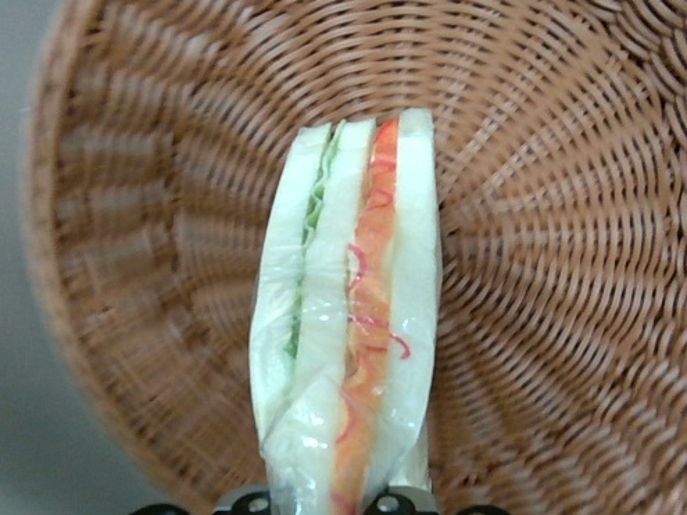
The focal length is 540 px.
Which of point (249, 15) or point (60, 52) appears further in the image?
point (249, 15)

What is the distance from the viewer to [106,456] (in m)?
0.298

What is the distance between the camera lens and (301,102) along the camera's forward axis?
22.6 centimetres

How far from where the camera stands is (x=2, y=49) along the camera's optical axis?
0.261 m

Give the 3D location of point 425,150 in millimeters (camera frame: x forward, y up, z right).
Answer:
(169, 33, 26)

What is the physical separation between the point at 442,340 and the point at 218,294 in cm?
10.5

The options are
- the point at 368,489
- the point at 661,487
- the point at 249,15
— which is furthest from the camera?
the point at 249,15

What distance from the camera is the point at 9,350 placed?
0.295m

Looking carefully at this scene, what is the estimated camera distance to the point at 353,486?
0.395ft

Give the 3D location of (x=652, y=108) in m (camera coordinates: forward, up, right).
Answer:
(0.201, 0.057, 0.118)

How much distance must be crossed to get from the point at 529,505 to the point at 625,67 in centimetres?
18.1

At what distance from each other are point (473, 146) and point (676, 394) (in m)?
0.127

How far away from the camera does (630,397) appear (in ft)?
0.711

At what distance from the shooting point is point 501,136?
0.213m

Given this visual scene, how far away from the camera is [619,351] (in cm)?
22.0

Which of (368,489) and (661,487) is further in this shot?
(661,487)

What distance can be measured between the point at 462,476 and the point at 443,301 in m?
0.082
